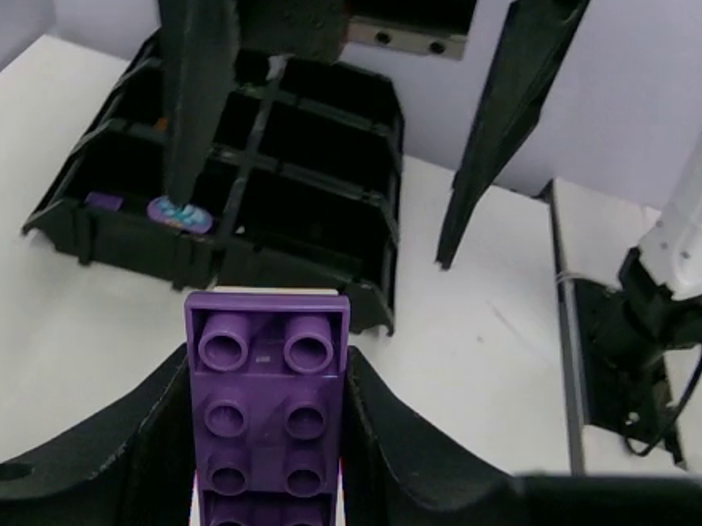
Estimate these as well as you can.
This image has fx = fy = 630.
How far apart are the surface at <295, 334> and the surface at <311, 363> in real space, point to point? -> 9 mm
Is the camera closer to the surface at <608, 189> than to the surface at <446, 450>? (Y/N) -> N
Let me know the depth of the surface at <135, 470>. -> 81 mm
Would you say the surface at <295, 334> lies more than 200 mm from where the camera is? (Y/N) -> N
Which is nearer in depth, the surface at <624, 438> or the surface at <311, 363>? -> The surface at <311, 363>
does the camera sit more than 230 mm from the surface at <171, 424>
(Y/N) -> N
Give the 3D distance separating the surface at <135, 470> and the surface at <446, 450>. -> 43 mm
